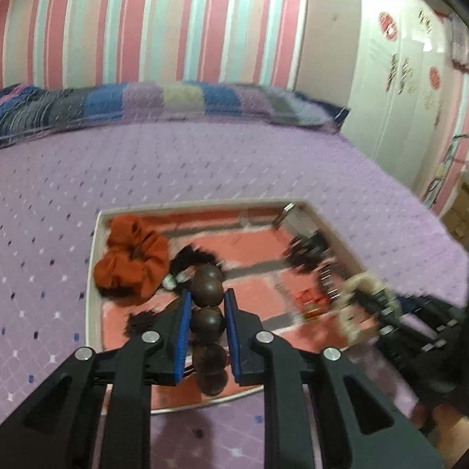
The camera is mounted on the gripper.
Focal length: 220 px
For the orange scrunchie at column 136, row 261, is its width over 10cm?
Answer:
Nope
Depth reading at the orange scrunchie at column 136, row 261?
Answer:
20.0cm
